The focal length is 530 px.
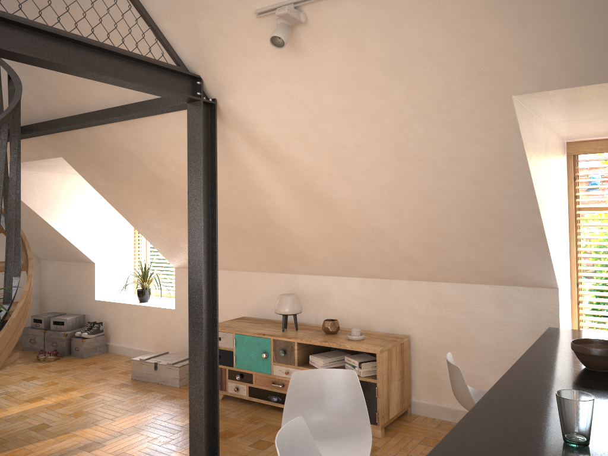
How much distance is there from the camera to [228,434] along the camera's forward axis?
3.92 m

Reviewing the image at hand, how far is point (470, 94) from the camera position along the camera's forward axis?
2.71m

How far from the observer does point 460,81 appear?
8.75 feet

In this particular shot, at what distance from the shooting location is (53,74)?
3849 millimetres

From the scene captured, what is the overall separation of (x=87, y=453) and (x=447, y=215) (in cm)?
295

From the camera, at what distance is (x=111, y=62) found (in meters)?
2.84

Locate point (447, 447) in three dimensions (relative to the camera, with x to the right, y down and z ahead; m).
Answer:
(0.42, 0.70, 1.52)

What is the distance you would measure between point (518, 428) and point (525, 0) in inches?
67.1

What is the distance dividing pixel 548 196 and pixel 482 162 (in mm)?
746

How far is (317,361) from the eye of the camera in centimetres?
419

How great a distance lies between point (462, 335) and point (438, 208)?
1.20 m

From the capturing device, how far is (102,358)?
6156 millimetres

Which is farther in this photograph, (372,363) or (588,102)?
(372,363)

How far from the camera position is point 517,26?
2.34 metres

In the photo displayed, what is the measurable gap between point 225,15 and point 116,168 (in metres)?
2.23

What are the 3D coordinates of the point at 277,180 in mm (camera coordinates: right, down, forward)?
(-195, -188, 3891)

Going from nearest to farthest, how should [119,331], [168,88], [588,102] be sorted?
[588,102] → [168,88] → [119,331]

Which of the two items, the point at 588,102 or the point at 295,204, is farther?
the point at 295,204

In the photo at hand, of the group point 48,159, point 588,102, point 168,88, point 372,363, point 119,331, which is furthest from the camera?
point 119,331

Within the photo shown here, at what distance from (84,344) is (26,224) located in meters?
1.65

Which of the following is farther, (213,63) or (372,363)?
(372,363)

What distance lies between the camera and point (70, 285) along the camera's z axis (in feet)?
22.9

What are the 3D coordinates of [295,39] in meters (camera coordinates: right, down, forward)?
(-0.04, -0.89, 2.83)
